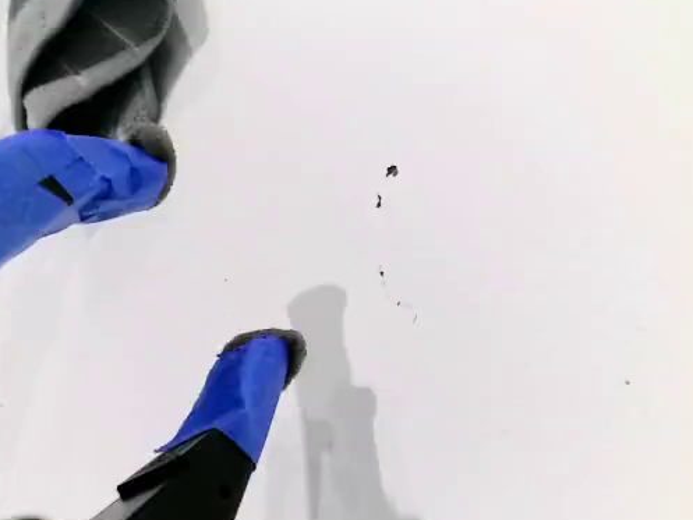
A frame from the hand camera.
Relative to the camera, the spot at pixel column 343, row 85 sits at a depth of 17.2cm.
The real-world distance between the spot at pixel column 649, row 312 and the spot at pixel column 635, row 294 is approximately 0.4cm.
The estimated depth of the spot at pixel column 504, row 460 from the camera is 12.0cm.
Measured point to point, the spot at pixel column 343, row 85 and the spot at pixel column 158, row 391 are 10.4cm apart.
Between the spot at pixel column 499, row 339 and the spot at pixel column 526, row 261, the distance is 1.7cm.
